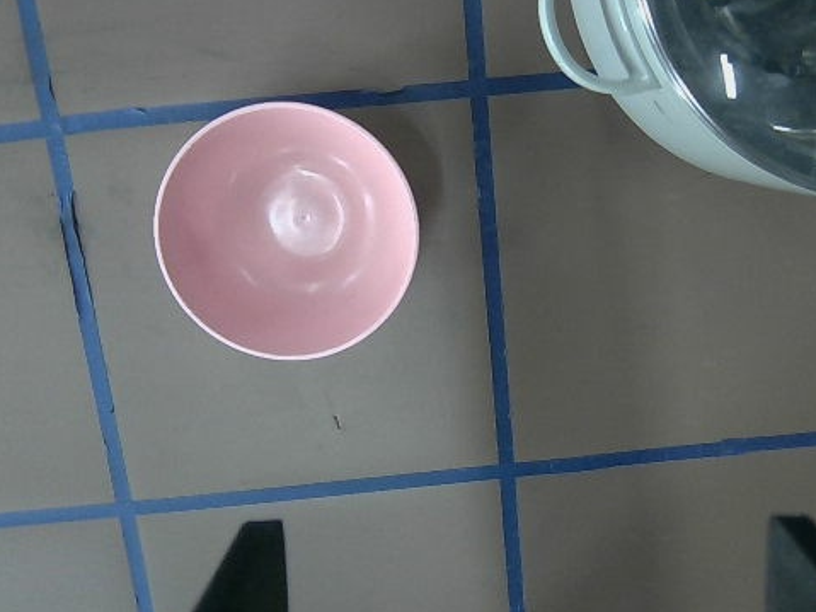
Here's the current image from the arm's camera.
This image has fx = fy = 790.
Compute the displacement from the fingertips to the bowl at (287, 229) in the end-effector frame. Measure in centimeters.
11.1 centimetres to the left; 4.0 centimetres up; 29.4 centimetres forward

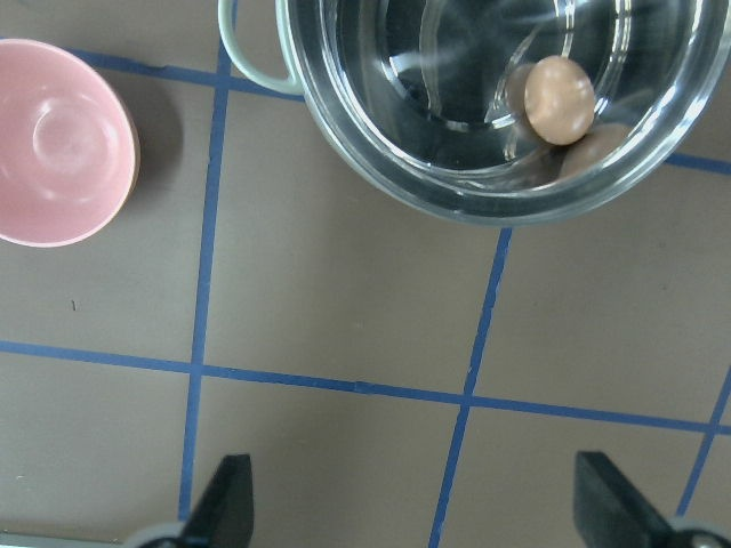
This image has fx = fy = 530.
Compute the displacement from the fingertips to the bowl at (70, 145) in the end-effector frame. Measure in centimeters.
23.0 centimetres to the left; 12.8 centimetres up; 23.8 centimetres forward

